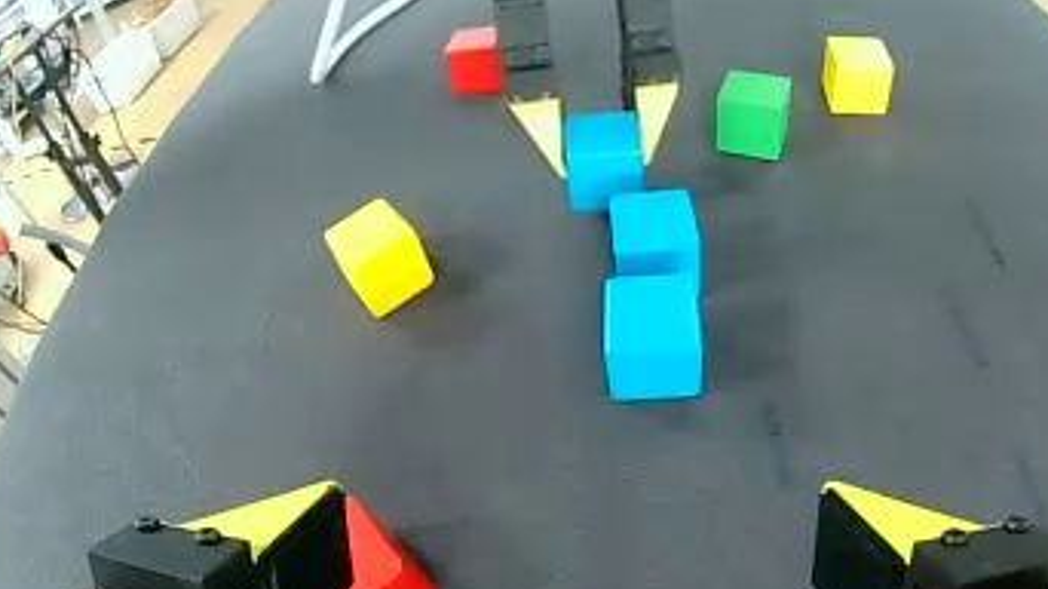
Query: Suppose a camera move to centre the green cube at (752, 105) is too large. Which side of centre will the green cube at (752, 105) end up on, right or left?
Result: left
Query: Measuring x from the photo's centre, increasing to the left, is the green cube at (752, 105)'s horizontal error negative or positive?
Result: negative
Query: If a person has spotted the blue cube at (651, 311), is looking leftward in the picture the right advice for finding the yellow cube at (378, 250)?
Result: yes
Query: Cropping away the upper part of the picture bit by bit, which of the green cube at (752, 105) or the blue cube at (651, 311) is the last to remain?
Result: the blue cube
Query: Consider two statements: the yellow cube at (378, 250) is to the right of the blue cube at (651, 311), and the yellow cube at (378, 250) is to the left of the blue cube at (651, 311). Which statement holds, the first claim or the second claim?
Result: the second claim
